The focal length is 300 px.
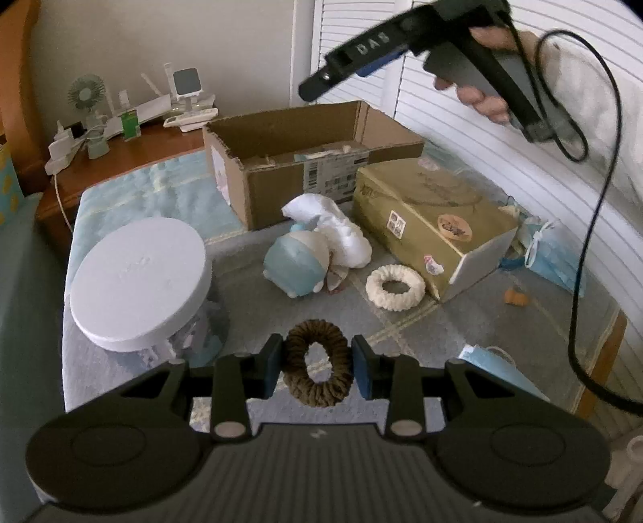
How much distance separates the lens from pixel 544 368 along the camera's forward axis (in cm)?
19.3

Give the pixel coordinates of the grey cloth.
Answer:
[402, 346]

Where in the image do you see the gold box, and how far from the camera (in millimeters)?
(431,220), 216 millimeters

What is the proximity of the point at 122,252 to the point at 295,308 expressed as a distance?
0.13 m

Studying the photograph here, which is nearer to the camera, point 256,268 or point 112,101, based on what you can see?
point 256,268

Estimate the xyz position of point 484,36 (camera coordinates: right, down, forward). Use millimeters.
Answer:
(106, -150, 126)

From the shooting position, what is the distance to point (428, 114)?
0.48m

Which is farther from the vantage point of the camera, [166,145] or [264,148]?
[166,145]

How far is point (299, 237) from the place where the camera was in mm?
216

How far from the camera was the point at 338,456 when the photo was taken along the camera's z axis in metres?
0.05

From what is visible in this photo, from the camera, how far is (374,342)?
0.699 ft

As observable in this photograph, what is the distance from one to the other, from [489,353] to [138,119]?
86.4 cm

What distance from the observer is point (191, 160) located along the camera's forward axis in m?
0.38

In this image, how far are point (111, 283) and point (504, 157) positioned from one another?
19.91 inches

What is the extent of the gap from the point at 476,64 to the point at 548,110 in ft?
0.22

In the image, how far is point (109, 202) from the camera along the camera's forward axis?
31.4 cm

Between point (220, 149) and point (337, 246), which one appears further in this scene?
point (220, 149)

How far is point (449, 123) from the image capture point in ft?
1.47

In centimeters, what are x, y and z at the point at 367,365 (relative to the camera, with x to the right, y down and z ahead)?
(1.8, 3.5, 10.4)
